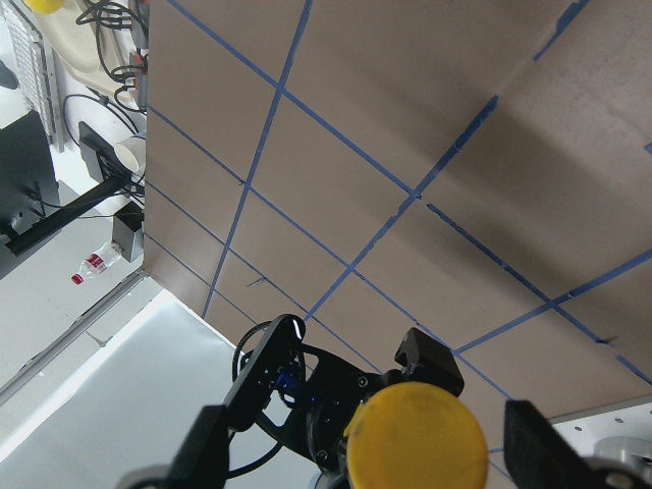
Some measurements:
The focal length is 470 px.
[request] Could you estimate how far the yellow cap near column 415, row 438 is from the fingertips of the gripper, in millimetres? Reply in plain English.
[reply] Measured from the fingertips, the yellow cap near column 415, row 438 is 27 millimetres away.
